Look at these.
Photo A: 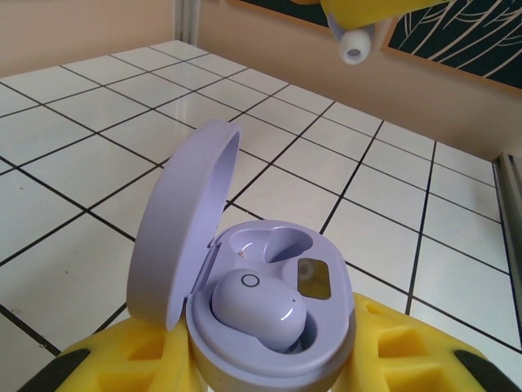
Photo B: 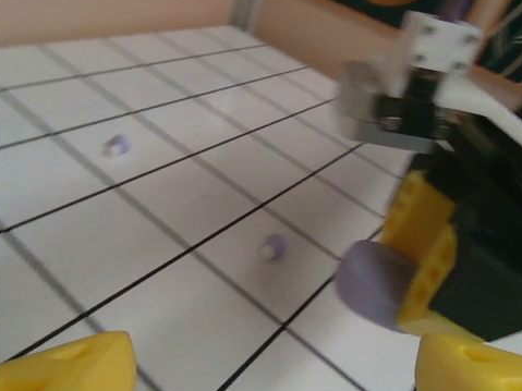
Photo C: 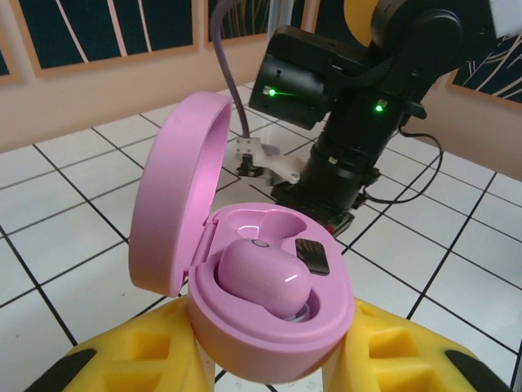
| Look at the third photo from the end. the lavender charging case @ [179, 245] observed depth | 5.5 cm |
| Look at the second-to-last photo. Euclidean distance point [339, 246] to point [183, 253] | 15.0 cm |
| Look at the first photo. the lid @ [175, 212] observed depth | 5.6 cm |
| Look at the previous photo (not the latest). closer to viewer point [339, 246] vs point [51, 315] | point [51, 315] |
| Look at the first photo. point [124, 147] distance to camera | 39.3 cm |
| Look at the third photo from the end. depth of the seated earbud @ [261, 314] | 6.6 cm |
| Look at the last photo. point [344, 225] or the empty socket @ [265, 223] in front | the empty socket @ [265, 223] |
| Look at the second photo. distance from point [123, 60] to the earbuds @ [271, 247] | 39.1 cm |
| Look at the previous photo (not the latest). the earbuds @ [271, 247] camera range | 37.3 cm |
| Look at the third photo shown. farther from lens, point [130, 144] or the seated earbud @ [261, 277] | point [130, 144] |
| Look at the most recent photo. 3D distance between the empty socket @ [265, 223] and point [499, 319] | 38.3 cm |
